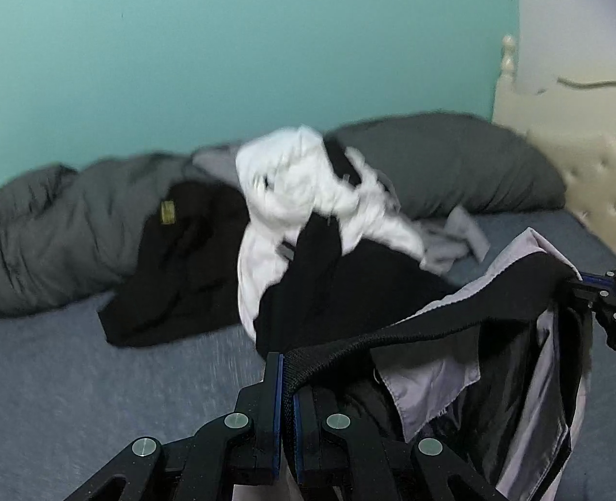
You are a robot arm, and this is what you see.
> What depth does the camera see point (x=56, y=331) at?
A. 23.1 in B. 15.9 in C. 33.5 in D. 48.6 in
B. 15.9 in
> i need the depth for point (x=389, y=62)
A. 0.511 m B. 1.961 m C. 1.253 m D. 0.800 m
D. 0.800 m
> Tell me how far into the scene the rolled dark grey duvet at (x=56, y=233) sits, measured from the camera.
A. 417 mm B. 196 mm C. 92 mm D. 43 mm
A. 417 mm
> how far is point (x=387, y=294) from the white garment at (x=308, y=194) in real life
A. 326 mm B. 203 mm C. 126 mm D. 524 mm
B. 203 mm
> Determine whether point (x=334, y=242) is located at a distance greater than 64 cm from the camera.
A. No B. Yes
A. No
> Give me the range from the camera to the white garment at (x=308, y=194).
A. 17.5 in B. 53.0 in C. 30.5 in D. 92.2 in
A. 17.5 in
